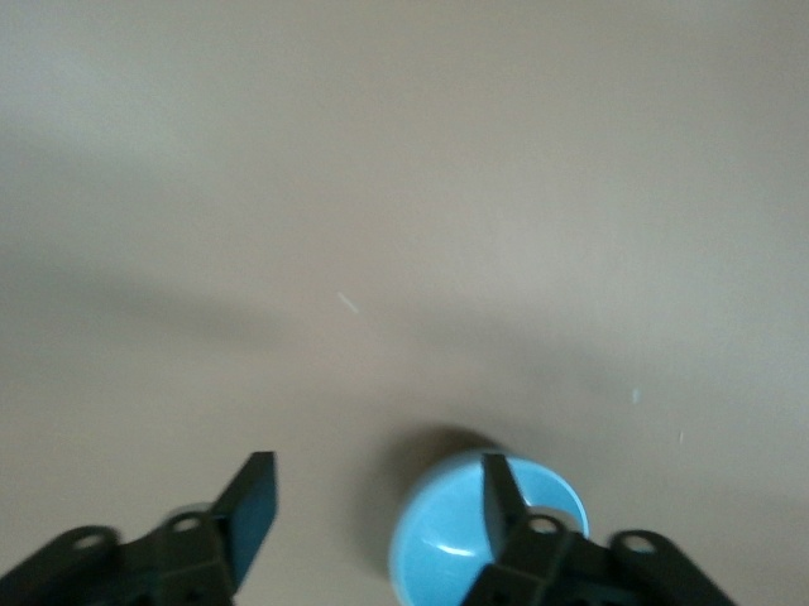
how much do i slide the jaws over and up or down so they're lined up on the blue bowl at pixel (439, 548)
1.3 in right, 4.9 in down.

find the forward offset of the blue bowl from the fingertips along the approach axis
6.8 in.

